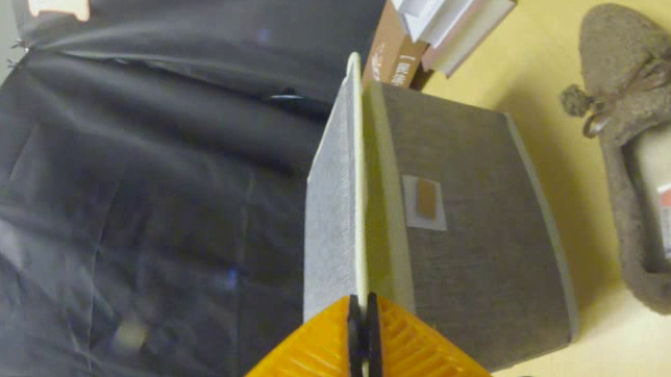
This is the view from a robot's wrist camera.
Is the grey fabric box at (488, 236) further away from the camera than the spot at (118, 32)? No
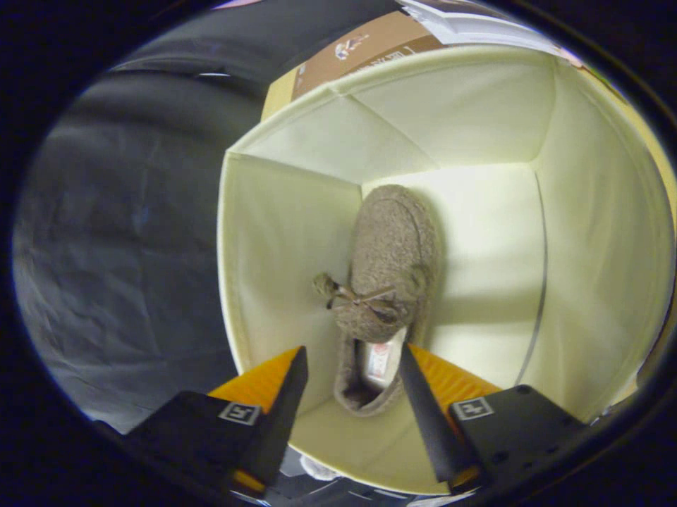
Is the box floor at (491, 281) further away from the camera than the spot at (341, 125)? Yes
